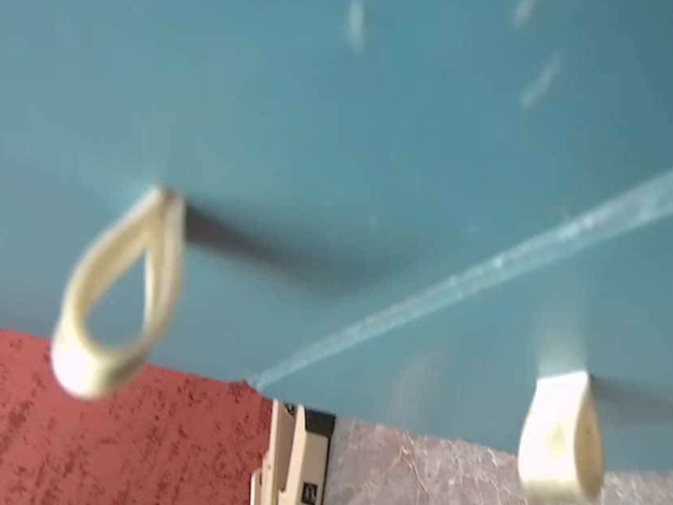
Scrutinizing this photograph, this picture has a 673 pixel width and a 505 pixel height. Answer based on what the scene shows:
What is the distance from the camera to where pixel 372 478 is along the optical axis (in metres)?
0.393

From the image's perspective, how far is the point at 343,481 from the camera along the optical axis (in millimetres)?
436

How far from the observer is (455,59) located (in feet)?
0.134

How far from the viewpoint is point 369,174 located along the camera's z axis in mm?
53

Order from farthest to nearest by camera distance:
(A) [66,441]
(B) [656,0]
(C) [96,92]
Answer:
1. (A) [66,441]
2. (C) [96,92]
3. (B) [656,0]

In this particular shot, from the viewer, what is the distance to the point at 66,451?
2.036ft

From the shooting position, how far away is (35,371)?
0.627 metres

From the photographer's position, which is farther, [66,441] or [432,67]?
[66,441]

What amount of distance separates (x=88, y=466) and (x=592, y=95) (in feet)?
2.200

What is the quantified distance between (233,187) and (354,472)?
1.302 feet

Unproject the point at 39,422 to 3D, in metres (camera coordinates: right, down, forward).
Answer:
(-0.273, 0.155, 0.618)

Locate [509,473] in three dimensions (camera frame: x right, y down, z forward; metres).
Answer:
(0.089, 0.106, 0.263)

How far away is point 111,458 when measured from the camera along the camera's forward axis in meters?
0.631

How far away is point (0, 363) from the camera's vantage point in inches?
24.42

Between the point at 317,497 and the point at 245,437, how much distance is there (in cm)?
24.4

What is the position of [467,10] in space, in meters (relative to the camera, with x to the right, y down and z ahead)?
(0.010, -0.016, 0.038)

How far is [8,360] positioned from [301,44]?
661mm

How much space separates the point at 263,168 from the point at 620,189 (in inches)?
1.35

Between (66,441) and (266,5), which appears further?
(66,441)

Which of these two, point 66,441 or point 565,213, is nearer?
point 565,213

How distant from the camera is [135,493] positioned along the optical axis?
63.1cm

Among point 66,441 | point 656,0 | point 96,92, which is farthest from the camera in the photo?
point 66,441

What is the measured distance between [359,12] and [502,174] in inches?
0.72
